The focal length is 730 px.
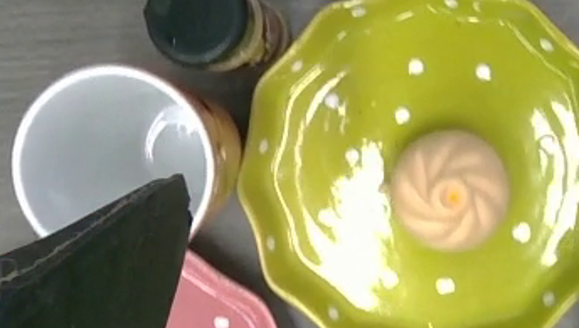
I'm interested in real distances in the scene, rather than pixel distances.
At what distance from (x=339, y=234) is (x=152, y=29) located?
0.497ft

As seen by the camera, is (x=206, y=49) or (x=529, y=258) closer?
(x=206, y=49)

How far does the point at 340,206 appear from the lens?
15.15 inches

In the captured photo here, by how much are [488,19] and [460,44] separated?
2.0cm

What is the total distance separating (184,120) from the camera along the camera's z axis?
14.80 inches

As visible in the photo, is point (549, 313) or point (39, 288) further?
point (549, 313)

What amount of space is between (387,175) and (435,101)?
0.05 m

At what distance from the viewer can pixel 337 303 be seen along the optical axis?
0.39 metres

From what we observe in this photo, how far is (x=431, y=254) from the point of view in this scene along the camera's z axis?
37.9 cm

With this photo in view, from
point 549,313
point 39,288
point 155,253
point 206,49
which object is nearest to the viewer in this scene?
point 39,288

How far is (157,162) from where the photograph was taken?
38.6cm

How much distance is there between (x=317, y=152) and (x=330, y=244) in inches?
1.94

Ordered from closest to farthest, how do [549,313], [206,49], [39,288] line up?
1. [39,288]
2. [206,49]
3. [549,313]

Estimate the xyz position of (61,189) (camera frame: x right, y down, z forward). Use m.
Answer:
(-0.094, 0.010, 0.324)

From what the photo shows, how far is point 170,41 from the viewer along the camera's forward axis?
0.963 feet

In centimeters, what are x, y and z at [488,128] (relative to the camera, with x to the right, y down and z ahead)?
(10.4, -1.8, 36.8)

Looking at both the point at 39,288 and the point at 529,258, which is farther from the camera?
the point at 529,258

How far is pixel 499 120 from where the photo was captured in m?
0.37

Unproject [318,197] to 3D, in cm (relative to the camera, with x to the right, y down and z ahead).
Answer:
(1.7, 1.7, 38.6)

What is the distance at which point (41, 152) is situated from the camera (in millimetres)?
316

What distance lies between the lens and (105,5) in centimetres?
40.6

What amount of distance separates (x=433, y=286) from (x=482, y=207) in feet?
0.20

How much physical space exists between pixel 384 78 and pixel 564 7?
0.337ft
